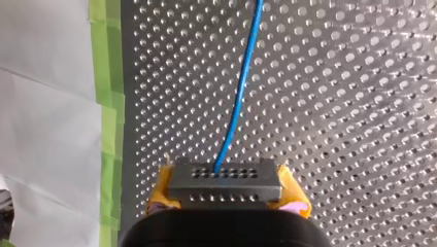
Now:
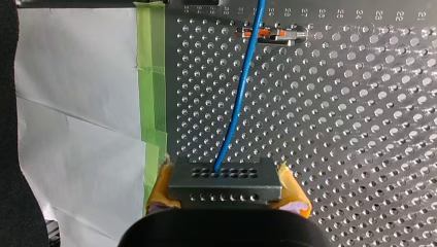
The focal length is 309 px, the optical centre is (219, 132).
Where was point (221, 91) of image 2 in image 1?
[183, 49]
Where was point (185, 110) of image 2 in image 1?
[143, 70]
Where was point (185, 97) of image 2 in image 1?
[143, 55]
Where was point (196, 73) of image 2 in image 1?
[155, 28]
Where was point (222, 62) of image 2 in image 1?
[183, 16]
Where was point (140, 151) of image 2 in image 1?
[96, 115]
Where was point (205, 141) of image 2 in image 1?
[166, 105]
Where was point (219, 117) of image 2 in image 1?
[180, 79]
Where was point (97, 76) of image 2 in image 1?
[45, 30]
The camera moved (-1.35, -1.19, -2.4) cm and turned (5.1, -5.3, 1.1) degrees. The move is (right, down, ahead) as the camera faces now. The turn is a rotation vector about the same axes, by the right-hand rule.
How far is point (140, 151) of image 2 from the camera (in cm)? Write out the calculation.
Match in image 1: (96, 115)
Lens distortion: small
With the camera's turn undone = (96, 115) rotated by (-5.1, 5.3, -1.1) degrees = (128, 145)
Parallax in x = 128 - 140 = -12 px
Pixels from centre = 128 - 219 = -91 px
Depth = (focal length * move right - pixels from centre * move ahead) / parallax = (309 * (-1.35) - (-91) * (-2.4)) / (-12) = (-417.15 - 218.4) / (-12) = -635.55 / (-12) = 53.0 cm
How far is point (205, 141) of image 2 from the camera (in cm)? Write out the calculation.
Match in image 1: (166, 105)
Lens distortion: small
With the camera's turn undone = (166, 105) rotated by (-5.1, 5.3, -1.1) degrees = (195, 133)
Parallax in x = 195 - 205 = -10 px
Pixels from centre = 195 - 219 = -24 px
Depth = (focal length * move right - pixels from centre * move ahead) / parallax = (309 * (-1.35) - (-24) * (-2.4)) / (-10) = (-417.15 - 57.6) / (-10) = -474.75 / (-10) = 47.5 cm
